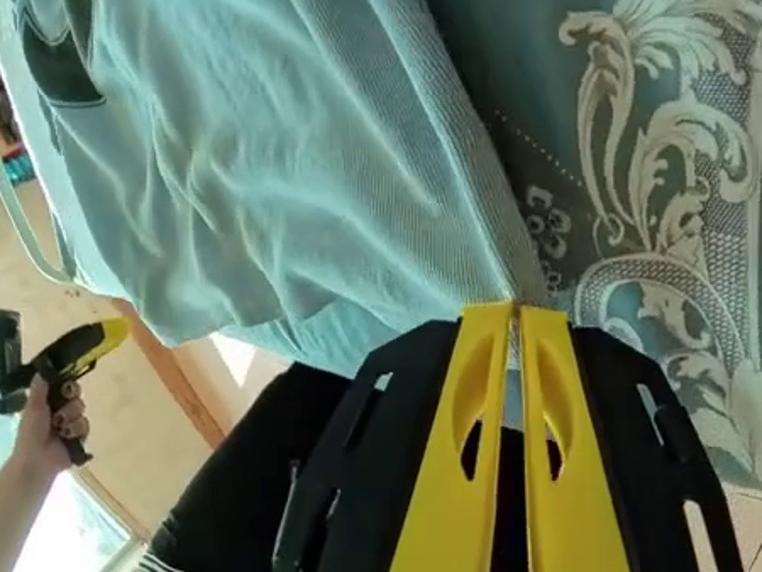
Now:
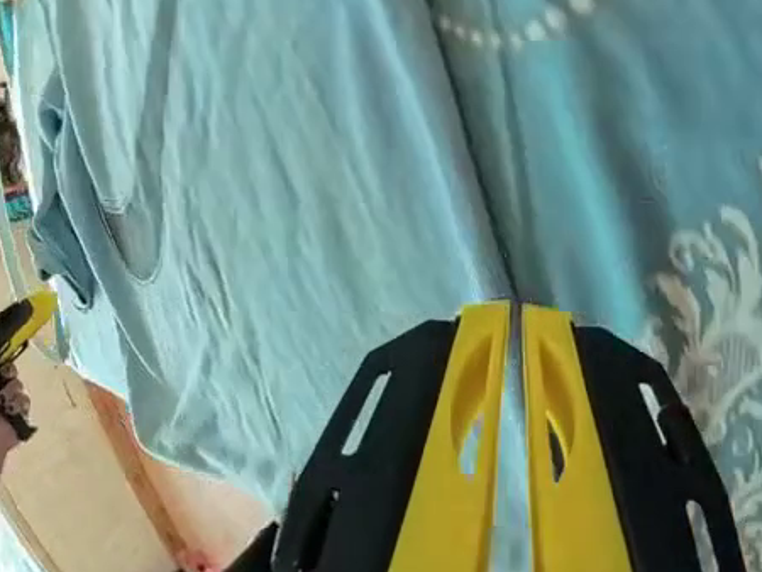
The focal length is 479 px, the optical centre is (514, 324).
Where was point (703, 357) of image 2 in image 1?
out of view
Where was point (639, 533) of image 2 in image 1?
on the gripper
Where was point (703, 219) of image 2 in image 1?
out of view
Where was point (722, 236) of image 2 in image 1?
out of view
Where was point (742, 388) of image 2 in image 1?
out of view
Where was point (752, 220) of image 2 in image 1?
out of view
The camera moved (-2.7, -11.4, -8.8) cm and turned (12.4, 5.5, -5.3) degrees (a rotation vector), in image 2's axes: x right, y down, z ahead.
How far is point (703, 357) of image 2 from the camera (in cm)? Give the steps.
Match in image 1: out of view, so can't triangulate
Depth: about 23.7 cm
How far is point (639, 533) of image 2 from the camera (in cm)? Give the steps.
Match in image 1: it moves with the camera, so can't triangulate
Depth: about 6.8 cm
